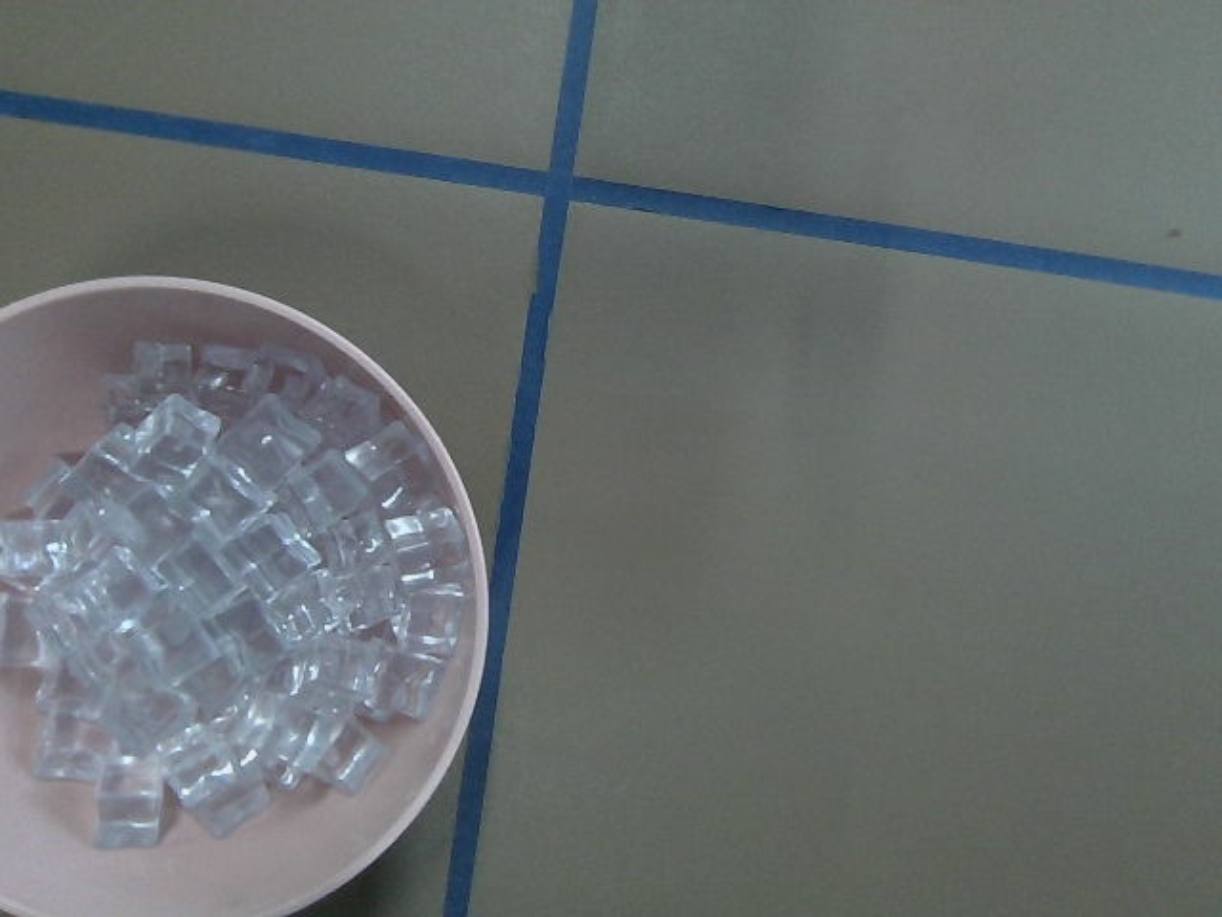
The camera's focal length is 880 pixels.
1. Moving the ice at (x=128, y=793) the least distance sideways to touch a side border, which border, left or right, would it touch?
Left.
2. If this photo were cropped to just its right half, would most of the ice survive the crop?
No.
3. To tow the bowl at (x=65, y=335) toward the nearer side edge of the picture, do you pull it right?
No.
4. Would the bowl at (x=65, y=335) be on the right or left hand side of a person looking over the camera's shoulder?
Left.
